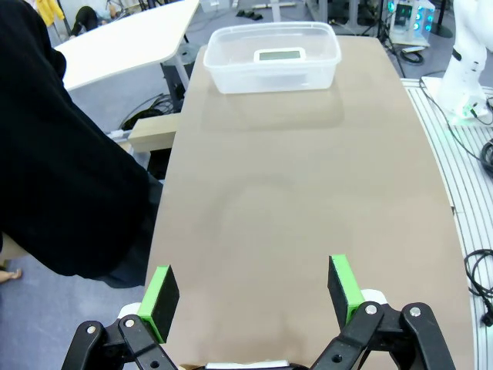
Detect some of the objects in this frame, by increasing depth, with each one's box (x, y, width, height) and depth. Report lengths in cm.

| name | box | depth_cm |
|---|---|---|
| white table | [402, 79, 91, 291] | 60.7 |
| clear plastic bin | [204, 22, 137, 71] | 67.5 |
| white table | [55, 0, 144, 91] | 97.2 |

